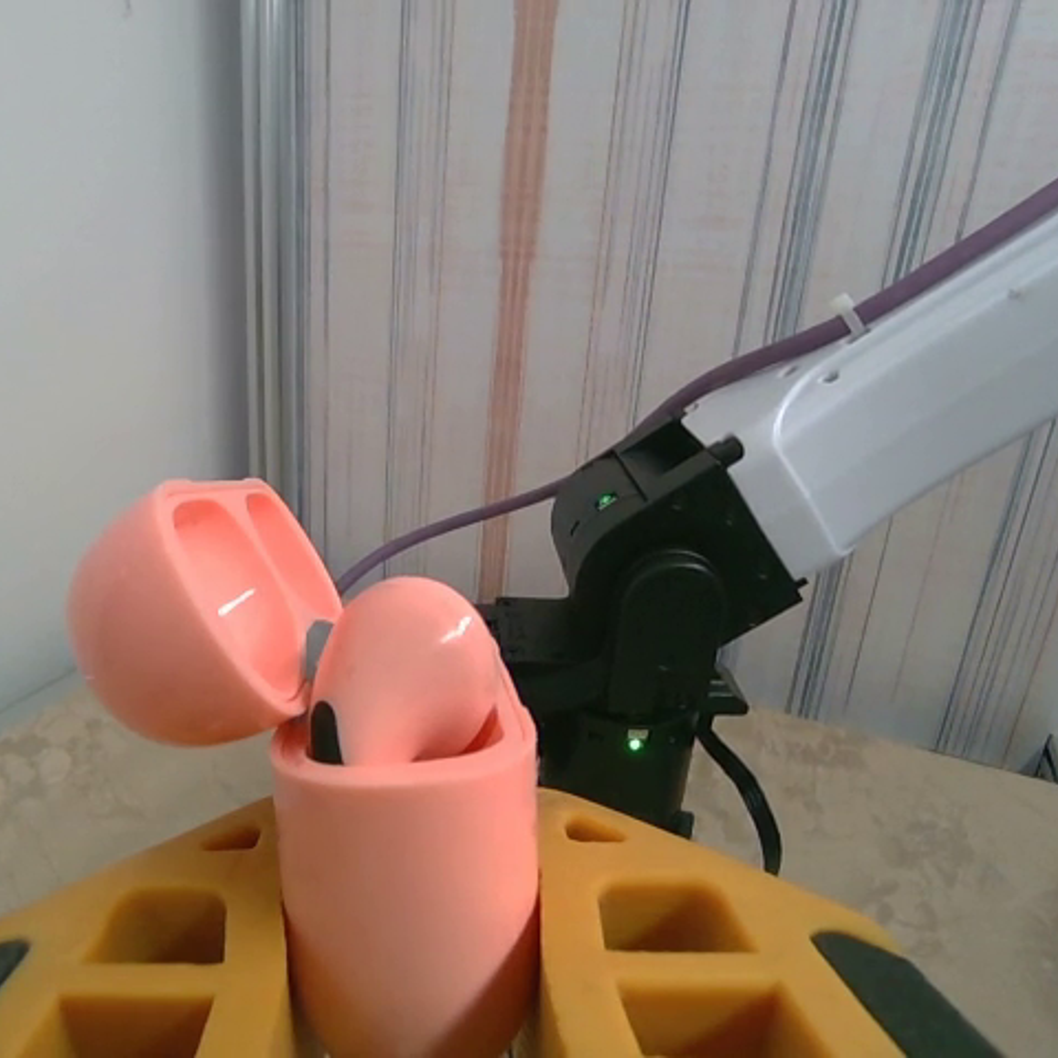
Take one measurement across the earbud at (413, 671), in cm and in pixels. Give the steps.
Actual size ≈ 1.6 cm
Opposite edges: (316, 671), (501, 671)
Size in the image = 501 − 316 = 185 px
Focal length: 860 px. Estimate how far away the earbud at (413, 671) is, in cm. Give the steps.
Depth = focal length × actual size ÷ size in the image = 860 × 1.6 ÷ 185 = 7.4 cm
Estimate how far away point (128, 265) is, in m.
0.77
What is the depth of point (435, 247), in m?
0.78
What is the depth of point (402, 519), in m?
0.88
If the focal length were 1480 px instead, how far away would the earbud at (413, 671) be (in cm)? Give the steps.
Depth = focal length × actual size ÷ size in the image = 1480 × 1.6 ÷ 185 = 12.8 cm
